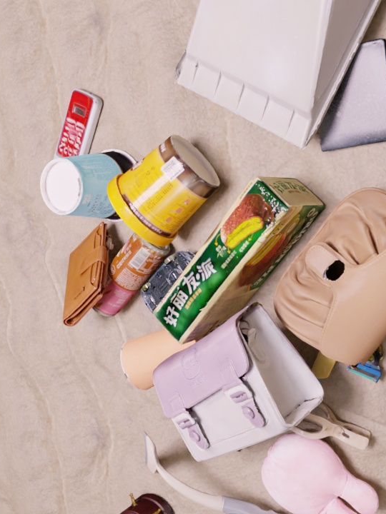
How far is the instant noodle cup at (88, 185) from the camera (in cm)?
94.9
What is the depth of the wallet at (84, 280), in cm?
97.7
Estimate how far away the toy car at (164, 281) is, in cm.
95.1
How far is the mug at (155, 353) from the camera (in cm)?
94.3
